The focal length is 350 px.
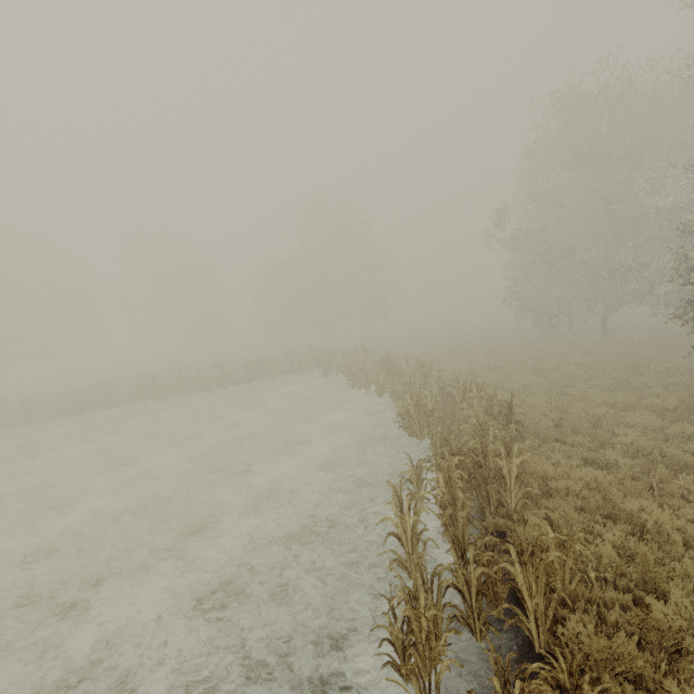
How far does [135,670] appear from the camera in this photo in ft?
17.7

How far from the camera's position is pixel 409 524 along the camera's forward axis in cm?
582

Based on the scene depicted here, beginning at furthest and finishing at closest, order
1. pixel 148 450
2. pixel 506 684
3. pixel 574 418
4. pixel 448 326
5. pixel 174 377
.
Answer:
pixel 448 326 > pixel 174 377 > pixel 148 450 > pixel 574 418 > pixel 506 684

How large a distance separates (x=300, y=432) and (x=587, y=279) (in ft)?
85.9

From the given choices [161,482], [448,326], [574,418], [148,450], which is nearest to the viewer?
[574,418]

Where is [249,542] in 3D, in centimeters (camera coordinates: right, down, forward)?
(-229, 461, 817)

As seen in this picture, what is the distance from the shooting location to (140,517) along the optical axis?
984 centimetres

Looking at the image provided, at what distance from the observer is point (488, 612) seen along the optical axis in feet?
14.9

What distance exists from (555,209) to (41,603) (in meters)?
29.5

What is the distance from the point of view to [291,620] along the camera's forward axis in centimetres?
589

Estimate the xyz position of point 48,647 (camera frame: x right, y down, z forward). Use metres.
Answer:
(-5.16, 5.19, 5.99)

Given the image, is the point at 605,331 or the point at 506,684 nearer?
the point at 506,684

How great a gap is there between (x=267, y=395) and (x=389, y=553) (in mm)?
15947

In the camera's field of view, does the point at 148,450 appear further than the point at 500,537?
Yes

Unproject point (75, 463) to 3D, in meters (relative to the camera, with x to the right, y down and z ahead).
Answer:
(-10.97, 4.71, 14.01)

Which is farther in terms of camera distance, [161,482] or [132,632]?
[161,482]

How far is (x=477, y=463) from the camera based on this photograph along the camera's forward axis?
7.71 metres

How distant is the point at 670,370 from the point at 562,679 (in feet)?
59.9

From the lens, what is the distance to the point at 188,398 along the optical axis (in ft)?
73.9

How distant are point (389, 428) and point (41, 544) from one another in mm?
10926
